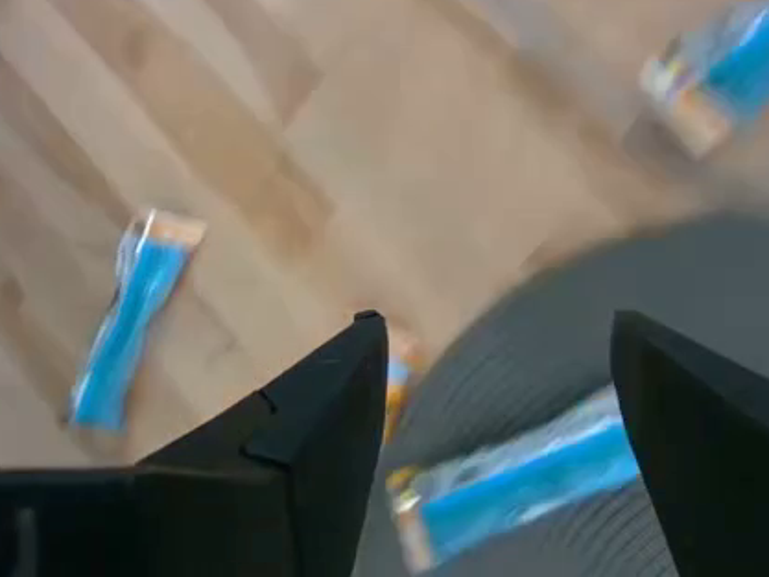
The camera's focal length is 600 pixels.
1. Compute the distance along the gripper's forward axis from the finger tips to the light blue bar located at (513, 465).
Roughly 4.2 inches.
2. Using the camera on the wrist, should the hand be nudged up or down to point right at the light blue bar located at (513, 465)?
Nudge it down.
